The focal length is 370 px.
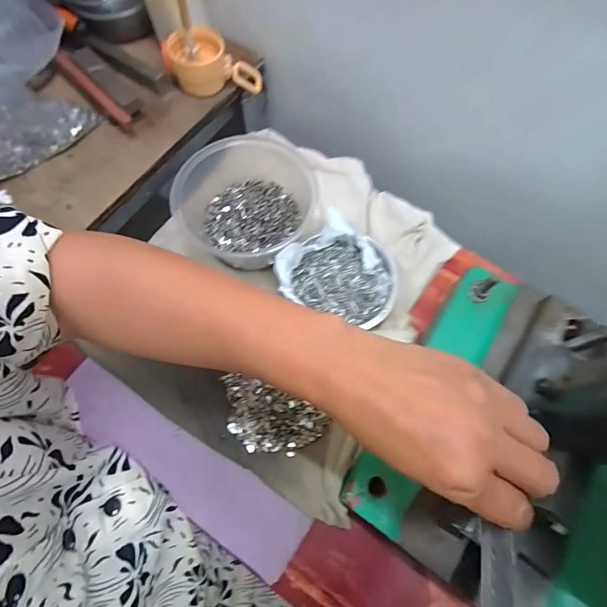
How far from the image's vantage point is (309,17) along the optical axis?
53.7 cm

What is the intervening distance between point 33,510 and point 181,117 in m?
0.42

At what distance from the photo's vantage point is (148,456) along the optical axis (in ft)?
1.20

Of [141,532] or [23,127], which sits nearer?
[141,532]

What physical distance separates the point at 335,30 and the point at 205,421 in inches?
24.23

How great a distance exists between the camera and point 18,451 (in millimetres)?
226

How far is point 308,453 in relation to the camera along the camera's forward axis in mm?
343

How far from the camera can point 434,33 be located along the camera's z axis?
65.6 cm

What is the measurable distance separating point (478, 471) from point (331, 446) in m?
0.19

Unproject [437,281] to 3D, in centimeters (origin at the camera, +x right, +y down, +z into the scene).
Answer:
(15.4, -2.7, 41.9)

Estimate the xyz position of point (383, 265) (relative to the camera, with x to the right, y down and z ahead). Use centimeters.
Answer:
(9.1, -4.4, 40.9)

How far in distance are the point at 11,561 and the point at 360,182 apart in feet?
1.47

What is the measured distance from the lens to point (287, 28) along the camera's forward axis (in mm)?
549

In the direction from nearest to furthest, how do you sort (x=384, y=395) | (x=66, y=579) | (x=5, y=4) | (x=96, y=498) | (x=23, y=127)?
(x=384, y=395)
(x=66, y=579)
(x=96, y=498)
(x=5, y=4)
(x=23, y=127)

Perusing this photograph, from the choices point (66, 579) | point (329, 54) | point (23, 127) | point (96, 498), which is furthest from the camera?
point (329, 54)

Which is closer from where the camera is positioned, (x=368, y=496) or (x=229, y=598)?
(x=368, y=496)

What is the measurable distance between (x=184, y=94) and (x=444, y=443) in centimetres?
48.8

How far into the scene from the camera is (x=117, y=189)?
412 mm

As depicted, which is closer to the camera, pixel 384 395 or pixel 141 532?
pixel 384 395

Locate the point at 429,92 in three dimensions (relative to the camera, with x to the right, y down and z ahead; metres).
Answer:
(0.280, -0.468, 0.797)

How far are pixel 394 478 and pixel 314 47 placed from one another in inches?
26.02

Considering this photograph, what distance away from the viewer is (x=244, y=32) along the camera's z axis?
0.55m

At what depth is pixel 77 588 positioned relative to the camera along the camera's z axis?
23.0 cm
